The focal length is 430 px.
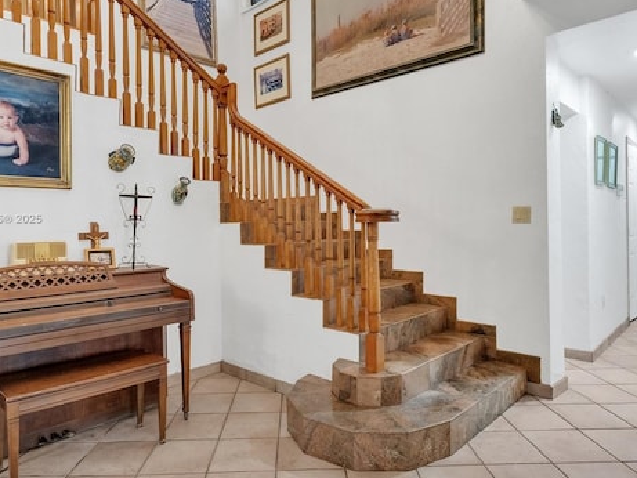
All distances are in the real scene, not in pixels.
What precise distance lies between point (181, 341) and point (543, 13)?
3.25 metres

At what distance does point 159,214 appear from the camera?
3.30 metres

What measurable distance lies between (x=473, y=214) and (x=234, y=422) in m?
2.24

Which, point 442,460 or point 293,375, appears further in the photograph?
point 293,375

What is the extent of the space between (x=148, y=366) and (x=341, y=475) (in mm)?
1212

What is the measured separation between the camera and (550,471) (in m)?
2.22

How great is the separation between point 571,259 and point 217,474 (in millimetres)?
3348

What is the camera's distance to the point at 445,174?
11.3ft

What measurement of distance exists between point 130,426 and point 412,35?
3614 mm

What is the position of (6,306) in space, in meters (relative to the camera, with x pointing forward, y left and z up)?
(2.20, 1.61, -0.34)

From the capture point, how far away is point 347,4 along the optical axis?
13.3ft

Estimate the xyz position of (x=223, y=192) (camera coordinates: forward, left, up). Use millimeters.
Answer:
(3618, 811, 395)

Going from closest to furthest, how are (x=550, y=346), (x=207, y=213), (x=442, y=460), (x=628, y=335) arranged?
1. (x=442, y=460)
2. (x=550, y=346)
3. (x=207, y=213)
4. (x=628, y=335)

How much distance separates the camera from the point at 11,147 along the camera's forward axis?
2.66 m

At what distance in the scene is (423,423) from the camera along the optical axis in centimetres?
230

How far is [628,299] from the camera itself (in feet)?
16.7

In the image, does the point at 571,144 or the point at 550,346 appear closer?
the point at 550,346

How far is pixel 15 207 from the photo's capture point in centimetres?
267

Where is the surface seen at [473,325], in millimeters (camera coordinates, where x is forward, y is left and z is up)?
(3342, -1167, -649)

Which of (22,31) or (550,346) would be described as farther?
(550,346)

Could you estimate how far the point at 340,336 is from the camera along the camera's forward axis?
109 inches

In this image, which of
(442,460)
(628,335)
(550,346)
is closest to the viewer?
(442,460)

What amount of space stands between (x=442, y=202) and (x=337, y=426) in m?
1.96
